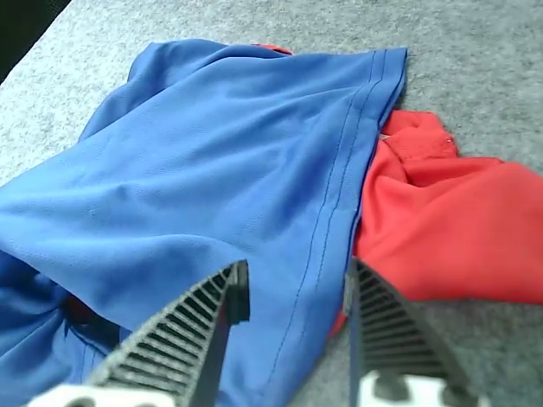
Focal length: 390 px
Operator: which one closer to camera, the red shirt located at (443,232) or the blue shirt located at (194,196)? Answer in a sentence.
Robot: From the camera's viewpoint, the closer of the red shirt located at (443,232) and the blue shirt located at (194,196) is the red shirt.
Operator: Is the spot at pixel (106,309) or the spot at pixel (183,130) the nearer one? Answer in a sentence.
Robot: Between the spot at pixel (106,309) and the spot at pixel (183,130), the one closer to the camera is the spot at pixel (106,309).
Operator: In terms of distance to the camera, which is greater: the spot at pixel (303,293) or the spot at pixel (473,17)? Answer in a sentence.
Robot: Of the spot at pixel (303,293) and the spot at pixel (473,17), the more remote from the camera is the spot at pixel (473,17).
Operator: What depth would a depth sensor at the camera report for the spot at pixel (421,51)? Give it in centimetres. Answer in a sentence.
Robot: In camera coordinates, the spot at pixel (421,51) has a depth of 24.4 cm.
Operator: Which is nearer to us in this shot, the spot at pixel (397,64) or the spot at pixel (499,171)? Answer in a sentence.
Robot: When the spot at pixel (397,64) and the spot at pixel (499,171) are compared by distance to the camera, the closer is the spot at pixel (499,171).
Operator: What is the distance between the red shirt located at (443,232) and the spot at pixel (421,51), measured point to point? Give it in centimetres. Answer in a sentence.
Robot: Between the red shirt located at (443,232) and the spot at pixel (421,51), the distance is 13.5 cm.
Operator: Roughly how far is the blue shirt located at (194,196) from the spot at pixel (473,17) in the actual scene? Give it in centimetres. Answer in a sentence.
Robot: The spot at pixel (473,17) lies at a distance from the blue shirt located at (194,196) of about 20.4 cm.
